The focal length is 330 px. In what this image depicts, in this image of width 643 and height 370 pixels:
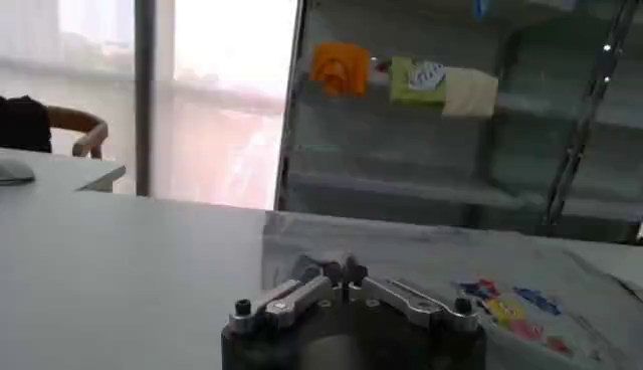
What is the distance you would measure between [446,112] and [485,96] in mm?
152

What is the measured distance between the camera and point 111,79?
1.578 metres

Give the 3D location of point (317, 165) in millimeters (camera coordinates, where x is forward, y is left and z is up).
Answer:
(1274, 18, 91)

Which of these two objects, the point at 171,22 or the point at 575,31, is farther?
the point at 171,22

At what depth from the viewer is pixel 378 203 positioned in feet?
5.146

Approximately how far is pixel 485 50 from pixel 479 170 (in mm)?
541

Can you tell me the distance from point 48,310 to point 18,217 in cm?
23.4

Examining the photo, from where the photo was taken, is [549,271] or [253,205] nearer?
[549,271]

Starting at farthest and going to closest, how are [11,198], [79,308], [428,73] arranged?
1. [428,73]
2. [11,198]
3. [79,308]

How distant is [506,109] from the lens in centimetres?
118.8

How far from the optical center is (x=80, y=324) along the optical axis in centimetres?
28.9

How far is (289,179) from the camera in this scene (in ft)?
3.737

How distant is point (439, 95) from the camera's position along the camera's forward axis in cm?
110.1

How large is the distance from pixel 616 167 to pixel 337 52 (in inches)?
65.25

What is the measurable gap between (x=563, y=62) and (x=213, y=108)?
1474 millimetres

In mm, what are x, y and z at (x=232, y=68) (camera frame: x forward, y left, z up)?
(1588, 432, 578)

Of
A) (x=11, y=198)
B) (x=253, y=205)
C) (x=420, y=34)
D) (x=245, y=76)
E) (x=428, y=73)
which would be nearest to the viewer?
(x=11, y=198)

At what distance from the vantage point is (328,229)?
568 mm

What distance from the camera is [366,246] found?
1.723 feet

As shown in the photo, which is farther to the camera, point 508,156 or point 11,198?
point 508,156

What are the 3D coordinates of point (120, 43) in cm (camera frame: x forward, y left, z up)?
(153.7, 94.7, 68.0)

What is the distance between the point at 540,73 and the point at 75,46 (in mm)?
2019

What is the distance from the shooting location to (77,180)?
1.981ft
